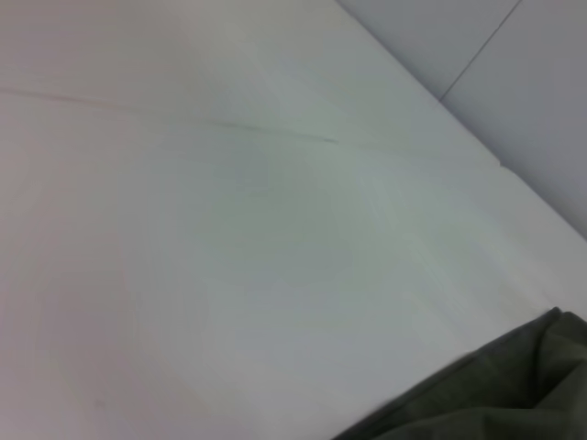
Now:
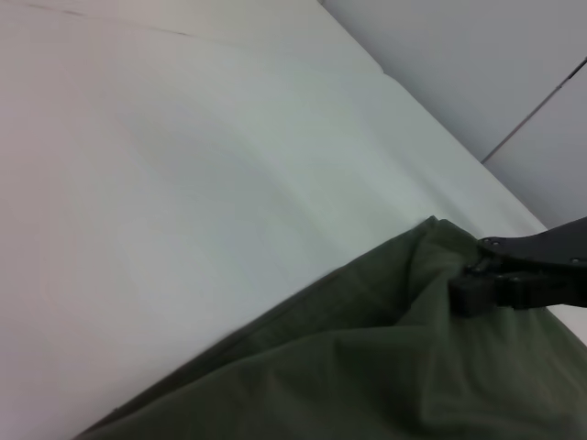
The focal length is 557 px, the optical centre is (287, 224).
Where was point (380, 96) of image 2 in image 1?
[497, 188]
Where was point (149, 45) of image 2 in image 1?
[305, 151]
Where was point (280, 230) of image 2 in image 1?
[419, 314]
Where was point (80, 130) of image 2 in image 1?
[265, 226]
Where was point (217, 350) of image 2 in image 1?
[380, 415]
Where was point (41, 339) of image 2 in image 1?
[259, 392]
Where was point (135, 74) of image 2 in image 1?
[297, 177]
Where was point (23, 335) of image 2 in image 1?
[247, 388]
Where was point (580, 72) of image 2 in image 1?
out of view
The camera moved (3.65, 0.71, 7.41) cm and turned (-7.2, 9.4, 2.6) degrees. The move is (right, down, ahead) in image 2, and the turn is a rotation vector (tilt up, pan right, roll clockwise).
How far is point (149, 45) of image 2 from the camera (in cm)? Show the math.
Same point in image 1: (305, 151)
Lens distortion: small
Without the rotation = (305, 151) rotated by (7.2, -9.4, -2.6) degrees = (207, 78)
Shift in x = 207 - 149 = 58 px
Pixels from centre = 207 - 287 = -80 px
Depth = (focal length * move right - pixels from centre * move ahead) / shift = (557 * 3.65 - (-80) * 7.41) / 58 = (2033.05 - (-592.8)) / 58 = 2625.85 / 58 = 45.3 cm
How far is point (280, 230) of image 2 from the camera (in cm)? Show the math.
Same point in image 1: (419, 314)
Lens distortion: small
Without the rotation = (419, 314) rotated by (7.2, -9.4, -2.6) degrees = (326, 238)
Shift in x = 326 - 280 = 46 px
Pixels from centre = 326 - 287 = 39 px
Depth = (focal length * move right - pixels from centre * move ahead) / shift = (557 * 3.65 - 39 * 7.41) / 46 = (2033.05 - 288.99) / 46 = 1744.06 / 46 = 37.9 cm
